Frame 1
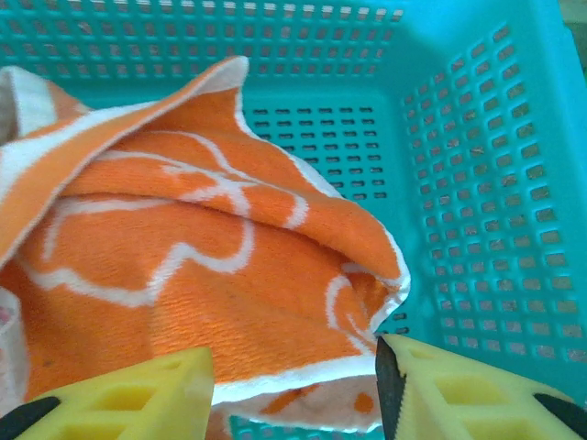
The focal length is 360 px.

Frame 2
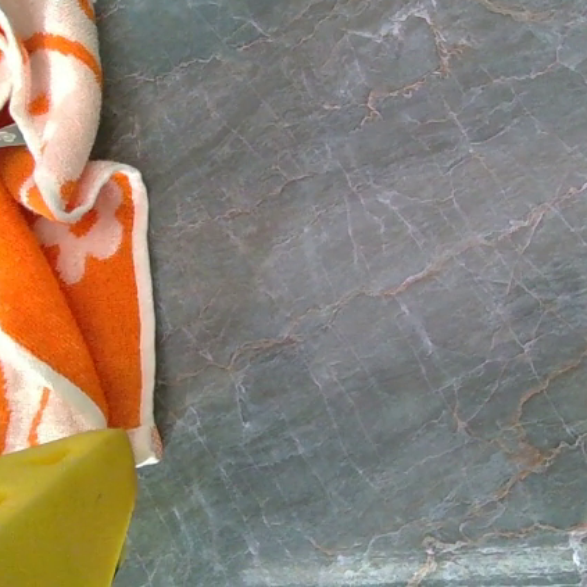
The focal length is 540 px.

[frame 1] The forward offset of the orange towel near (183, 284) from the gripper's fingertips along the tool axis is 4 cm.
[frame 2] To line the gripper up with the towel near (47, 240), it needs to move 14 cm left.
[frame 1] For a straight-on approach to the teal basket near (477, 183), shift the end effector 10 cm right and 0 cm up.
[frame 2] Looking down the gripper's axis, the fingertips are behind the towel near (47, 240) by 15 cm.
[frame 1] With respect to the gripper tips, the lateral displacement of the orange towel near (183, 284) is 4 cm left.
